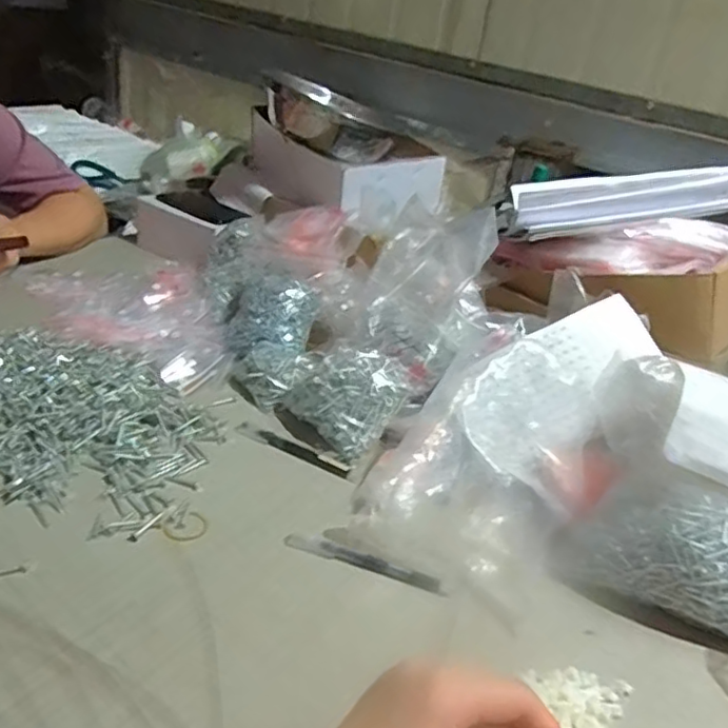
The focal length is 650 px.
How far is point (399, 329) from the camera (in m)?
0.681
